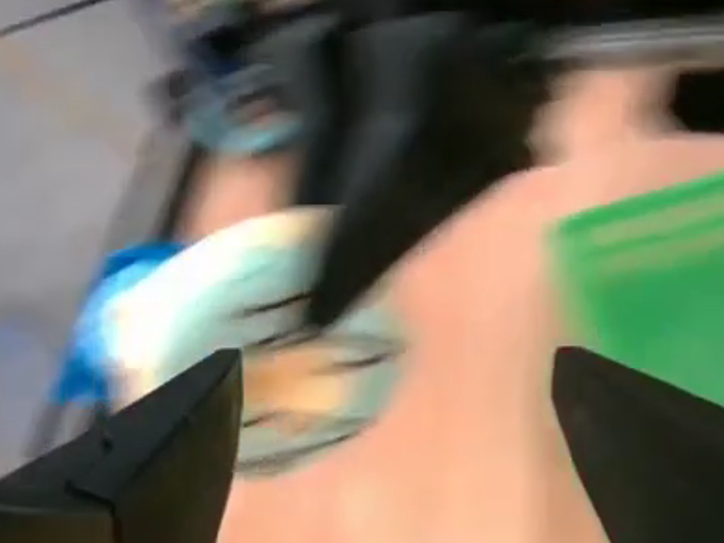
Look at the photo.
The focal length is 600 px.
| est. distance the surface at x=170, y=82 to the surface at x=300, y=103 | 18.5 inches |
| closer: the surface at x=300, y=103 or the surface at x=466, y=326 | The surface at x=300, y=103 |
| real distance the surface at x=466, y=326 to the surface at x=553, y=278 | 2.3 inches |
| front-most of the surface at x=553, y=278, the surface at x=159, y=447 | The surface at x=159, y=447 |
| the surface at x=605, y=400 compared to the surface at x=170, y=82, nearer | The surface at x=605, y=400 |
